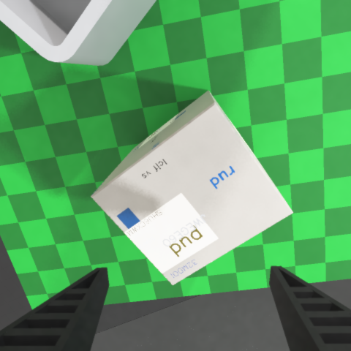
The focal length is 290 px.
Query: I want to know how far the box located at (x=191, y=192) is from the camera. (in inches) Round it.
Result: 5 inches
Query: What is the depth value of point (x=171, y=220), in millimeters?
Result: 139 millimeters
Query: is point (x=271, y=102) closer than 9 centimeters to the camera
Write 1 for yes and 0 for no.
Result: 0
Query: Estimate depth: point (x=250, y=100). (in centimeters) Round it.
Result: 21 centimeters
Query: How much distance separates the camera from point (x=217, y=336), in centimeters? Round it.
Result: 113 centimeters
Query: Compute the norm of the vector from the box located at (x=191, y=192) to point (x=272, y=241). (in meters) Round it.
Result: 0.15 meters
